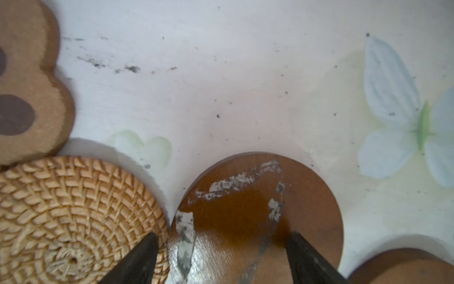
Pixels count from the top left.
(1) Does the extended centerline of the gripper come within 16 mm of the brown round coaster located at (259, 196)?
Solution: Nope.
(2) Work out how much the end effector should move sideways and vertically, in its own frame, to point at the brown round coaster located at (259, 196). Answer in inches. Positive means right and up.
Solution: [0.9, 0.9]
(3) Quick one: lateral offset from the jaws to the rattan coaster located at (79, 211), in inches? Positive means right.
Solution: -3.2
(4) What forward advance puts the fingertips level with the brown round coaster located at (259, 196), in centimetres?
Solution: 1.1
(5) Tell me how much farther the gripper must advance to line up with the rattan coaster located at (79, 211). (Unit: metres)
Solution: 0.006
